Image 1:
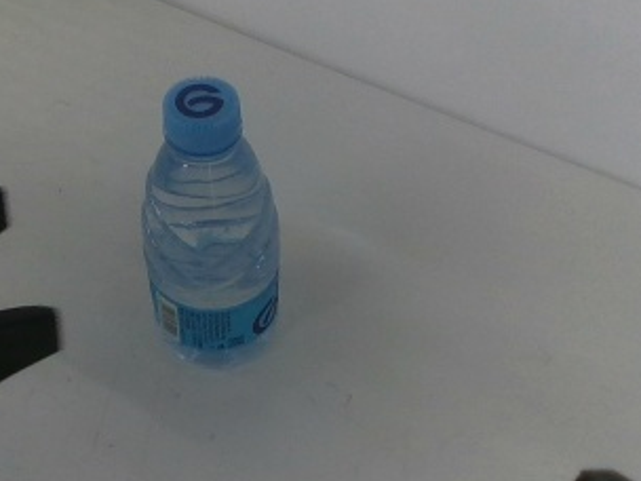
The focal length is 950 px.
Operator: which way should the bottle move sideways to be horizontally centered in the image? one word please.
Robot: Right
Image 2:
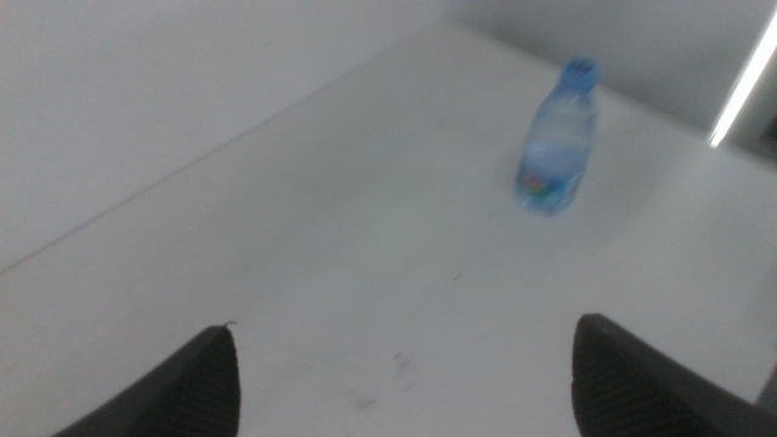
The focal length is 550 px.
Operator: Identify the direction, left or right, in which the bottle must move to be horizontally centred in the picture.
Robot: Left
